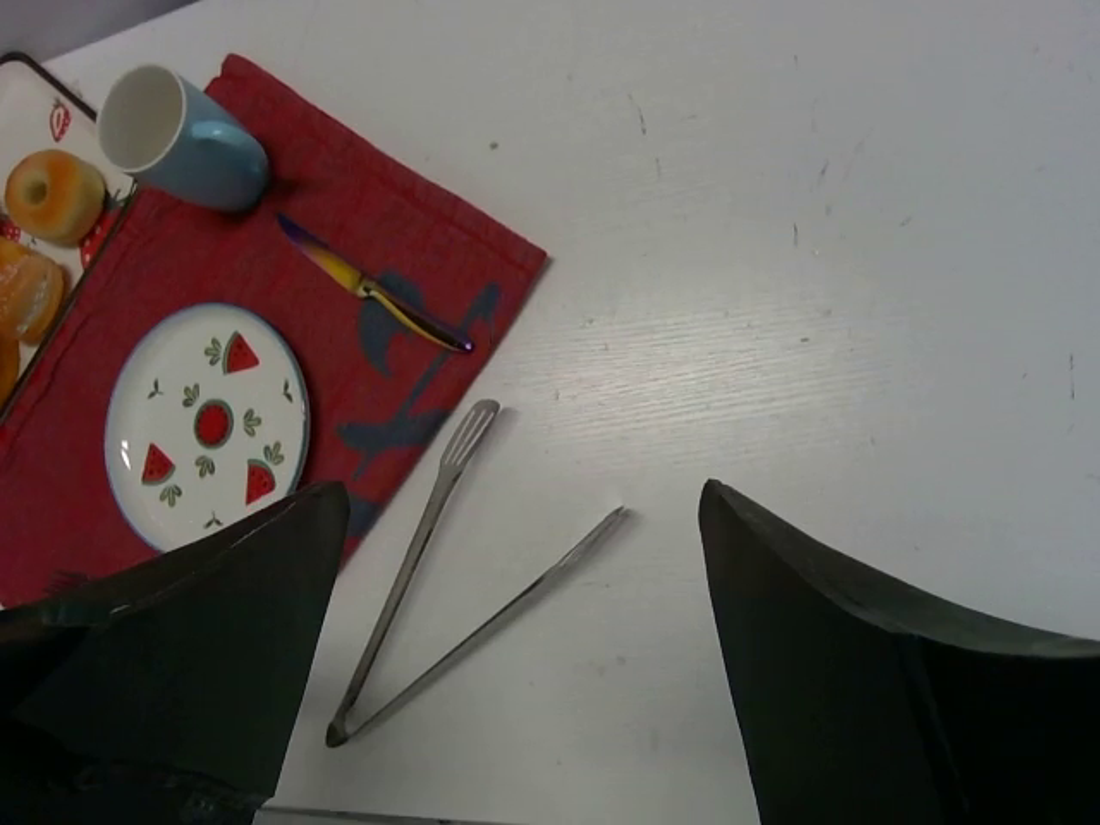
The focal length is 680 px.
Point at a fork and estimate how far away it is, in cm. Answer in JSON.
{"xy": [471, 430], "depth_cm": 48.3}
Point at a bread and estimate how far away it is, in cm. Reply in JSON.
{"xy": [55, 189], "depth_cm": 59.7}
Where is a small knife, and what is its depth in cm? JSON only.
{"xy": [349, 275], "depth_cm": 52.1}
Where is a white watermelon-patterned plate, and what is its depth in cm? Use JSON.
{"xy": [208, 416], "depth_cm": 54.8}
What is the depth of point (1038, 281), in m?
0.383
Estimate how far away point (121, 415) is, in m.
0.574
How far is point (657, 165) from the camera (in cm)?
46.1
